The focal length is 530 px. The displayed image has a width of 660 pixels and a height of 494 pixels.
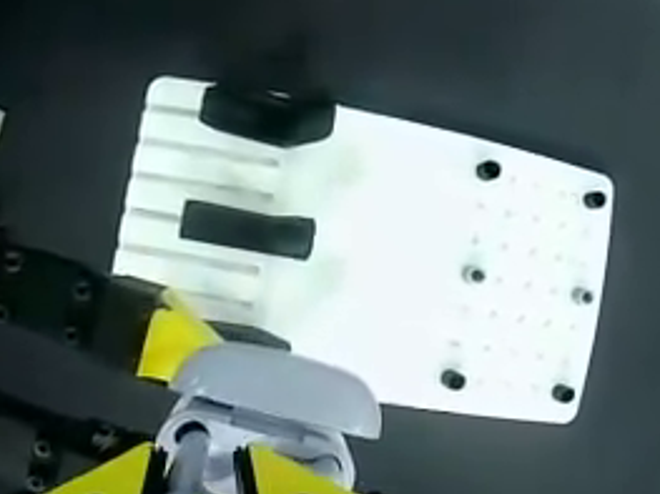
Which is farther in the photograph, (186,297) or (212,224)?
(186,297)

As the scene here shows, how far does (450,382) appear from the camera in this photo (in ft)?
0.952

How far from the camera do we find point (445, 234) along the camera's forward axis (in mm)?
299

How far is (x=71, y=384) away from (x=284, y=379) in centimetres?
21.7

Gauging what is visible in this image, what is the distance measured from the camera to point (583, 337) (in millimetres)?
310

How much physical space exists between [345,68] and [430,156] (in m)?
0.071

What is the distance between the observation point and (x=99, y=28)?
0.281 m

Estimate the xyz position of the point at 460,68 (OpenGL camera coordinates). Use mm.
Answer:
(84, 109, -311)

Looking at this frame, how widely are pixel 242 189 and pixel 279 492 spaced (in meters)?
0.216

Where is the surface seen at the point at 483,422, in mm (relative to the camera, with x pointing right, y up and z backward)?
(98, -105, -306)

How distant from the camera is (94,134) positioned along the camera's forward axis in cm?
27.9

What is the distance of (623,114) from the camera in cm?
32.8

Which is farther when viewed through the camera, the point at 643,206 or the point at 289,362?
the point at 643,206

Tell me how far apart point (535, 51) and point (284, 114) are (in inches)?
7.24

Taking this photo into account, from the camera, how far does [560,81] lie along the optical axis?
32.1 cm

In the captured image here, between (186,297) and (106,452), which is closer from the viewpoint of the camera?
(106,452)

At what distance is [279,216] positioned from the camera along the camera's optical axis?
26.6 centimetres

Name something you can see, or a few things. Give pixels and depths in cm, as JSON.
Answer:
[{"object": "lavender earbud case", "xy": [259, 397], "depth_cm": 10.8}]
